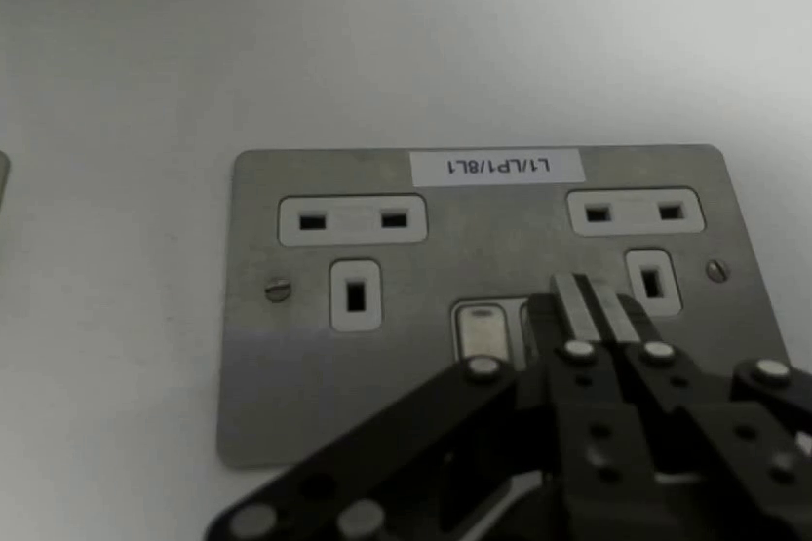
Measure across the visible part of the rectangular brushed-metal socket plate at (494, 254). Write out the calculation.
Real span ≈ 14.9 cm
Edges: (222, 317), (740, 210)
Apparent span = √((740 - 222)² + (317 - 210)²) = 529 px
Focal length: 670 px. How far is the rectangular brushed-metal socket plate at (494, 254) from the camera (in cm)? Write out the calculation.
Distance = focal length × real span / apparent span = 670 × 14.9 / 529 = 18.9 cm
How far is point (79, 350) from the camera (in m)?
0.161
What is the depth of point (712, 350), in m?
0.178
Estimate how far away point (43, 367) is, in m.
0.159
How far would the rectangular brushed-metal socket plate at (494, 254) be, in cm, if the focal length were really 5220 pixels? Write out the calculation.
Distance = focal length × real span / apparent span = 5220 × 14.9 / 529 = 147.0 cm
